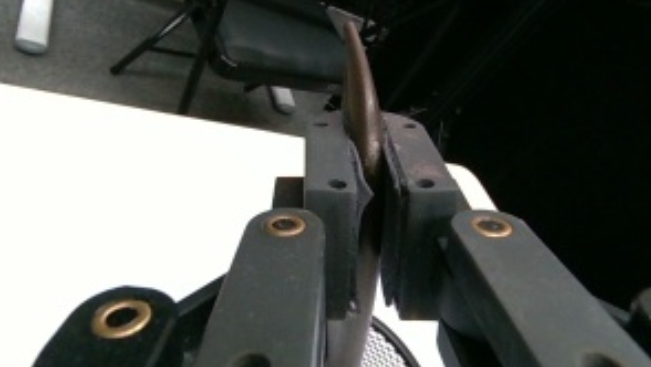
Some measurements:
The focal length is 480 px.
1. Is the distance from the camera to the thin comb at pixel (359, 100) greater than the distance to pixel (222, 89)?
No.
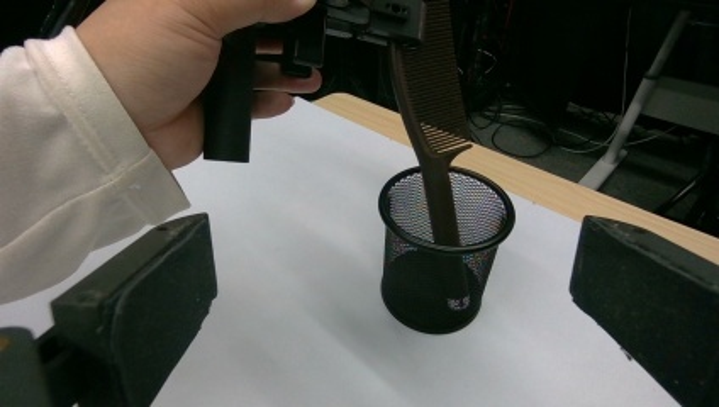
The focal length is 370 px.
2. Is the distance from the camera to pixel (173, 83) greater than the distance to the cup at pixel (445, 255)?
No.
